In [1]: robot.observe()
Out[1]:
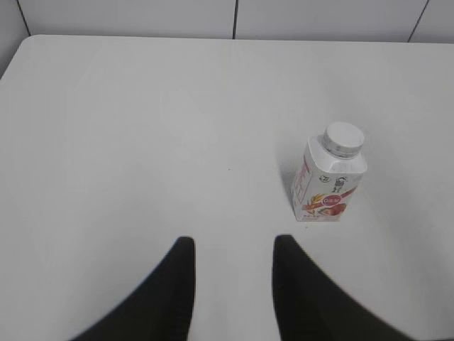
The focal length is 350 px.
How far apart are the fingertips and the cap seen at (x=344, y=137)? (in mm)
251
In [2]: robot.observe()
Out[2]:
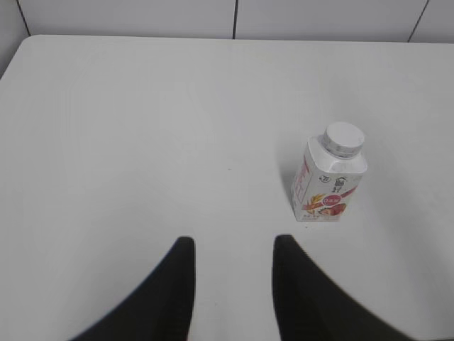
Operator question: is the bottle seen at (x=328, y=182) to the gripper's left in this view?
no
